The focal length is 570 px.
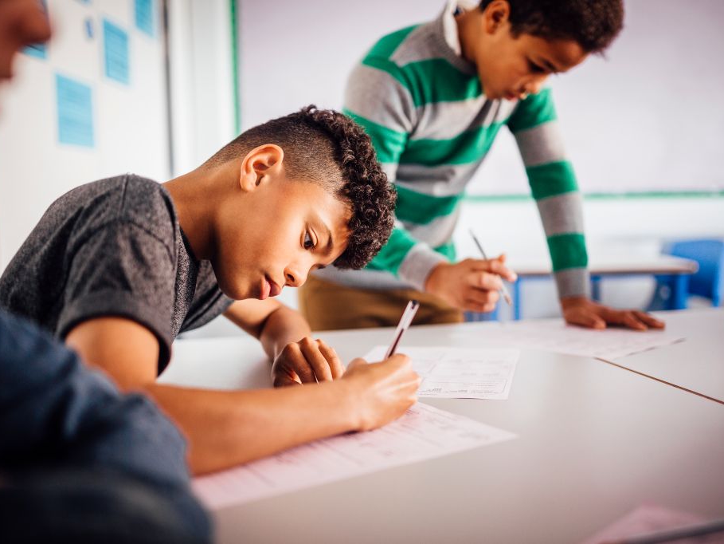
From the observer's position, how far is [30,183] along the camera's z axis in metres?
1.59

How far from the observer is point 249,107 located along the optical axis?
3194mm

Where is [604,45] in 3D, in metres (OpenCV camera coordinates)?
(0.51, -0.48, 1.19)

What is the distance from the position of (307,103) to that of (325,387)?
2.84m

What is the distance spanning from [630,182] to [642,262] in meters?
0.81

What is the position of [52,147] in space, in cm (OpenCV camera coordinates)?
(-90, -36, 169)

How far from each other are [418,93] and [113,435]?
113cm

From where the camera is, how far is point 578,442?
2.03 ft

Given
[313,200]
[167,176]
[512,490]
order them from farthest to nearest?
[167,176]
[313,200]
[512,490]

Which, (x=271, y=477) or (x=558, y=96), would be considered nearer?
(x=271, y=477)

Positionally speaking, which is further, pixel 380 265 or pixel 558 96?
pixel 558 96

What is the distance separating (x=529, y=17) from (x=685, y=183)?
2.88 metres

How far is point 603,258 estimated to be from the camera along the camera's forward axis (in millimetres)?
3124

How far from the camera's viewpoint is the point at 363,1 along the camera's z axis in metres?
3.22

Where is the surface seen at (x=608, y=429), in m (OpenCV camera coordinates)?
(0.29, 0.18, 0.66)

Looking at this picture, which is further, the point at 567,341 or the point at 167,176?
the point at 167,176

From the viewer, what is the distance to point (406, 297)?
4.85 feet

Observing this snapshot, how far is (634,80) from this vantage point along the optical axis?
3.43 metres

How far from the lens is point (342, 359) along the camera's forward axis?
103cm

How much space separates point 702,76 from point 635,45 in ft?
1.56

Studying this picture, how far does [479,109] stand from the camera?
4.75 feet

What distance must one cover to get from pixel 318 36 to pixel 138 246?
2903mm

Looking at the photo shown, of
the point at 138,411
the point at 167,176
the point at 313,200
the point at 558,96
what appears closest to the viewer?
the point at 138,411
